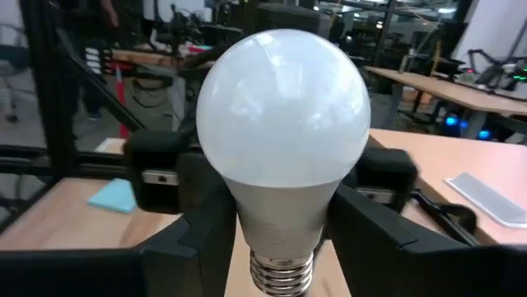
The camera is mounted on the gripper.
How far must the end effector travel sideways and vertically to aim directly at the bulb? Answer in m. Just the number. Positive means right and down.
-0.005, -0.040
